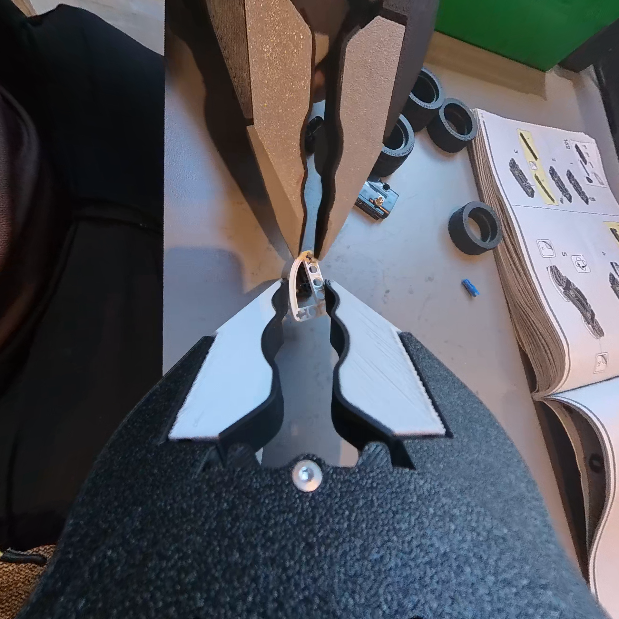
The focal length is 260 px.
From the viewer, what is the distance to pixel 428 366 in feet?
0.271

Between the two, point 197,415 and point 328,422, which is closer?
point 197,415

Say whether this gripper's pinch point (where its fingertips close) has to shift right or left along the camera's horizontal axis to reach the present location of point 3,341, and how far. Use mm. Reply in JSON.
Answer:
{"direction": "left", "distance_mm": 209}

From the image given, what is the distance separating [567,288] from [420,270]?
12.1cm

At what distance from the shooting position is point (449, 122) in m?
0.241

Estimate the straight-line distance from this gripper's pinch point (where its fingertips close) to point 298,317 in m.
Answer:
0.022

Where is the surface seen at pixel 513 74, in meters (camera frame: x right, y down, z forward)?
(0.225, -0.259, 0.286)

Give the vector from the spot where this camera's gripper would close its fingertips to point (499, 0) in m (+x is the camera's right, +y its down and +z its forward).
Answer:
(0.172, -0.265, 0.082)

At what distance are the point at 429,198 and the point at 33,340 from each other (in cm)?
33.0

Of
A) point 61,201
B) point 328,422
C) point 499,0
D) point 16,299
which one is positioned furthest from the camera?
point 499,0

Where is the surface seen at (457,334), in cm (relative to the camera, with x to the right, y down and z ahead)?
(11.4, 2.0, 20.0)

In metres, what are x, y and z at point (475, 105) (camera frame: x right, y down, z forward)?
(0.164, -0.202, 0.257)

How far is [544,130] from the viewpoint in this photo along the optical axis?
273 mm

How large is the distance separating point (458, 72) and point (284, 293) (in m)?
0.310

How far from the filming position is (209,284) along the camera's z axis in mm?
153

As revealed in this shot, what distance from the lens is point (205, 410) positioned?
6.8 cm

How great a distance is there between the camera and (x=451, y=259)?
21.2 cm

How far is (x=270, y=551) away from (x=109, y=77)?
384 mm

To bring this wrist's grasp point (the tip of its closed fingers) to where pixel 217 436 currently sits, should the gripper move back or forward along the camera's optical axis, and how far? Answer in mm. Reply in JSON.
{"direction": "back", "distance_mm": 90}

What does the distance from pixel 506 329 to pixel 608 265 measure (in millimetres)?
120

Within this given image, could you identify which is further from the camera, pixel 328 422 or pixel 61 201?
pixel 61 201

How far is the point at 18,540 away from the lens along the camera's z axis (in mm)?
184

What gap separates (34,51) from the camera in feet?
0.758

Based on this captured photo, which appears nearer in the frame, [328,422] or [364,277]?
[328,422]

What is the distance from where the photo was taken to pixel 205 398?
0.234 feet

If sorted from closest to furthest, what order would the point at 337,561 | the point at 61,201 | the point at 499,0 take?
the point at 337,561
the point at 61,201
the point at 499,0

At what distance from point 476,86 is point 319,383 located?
13.12 inches
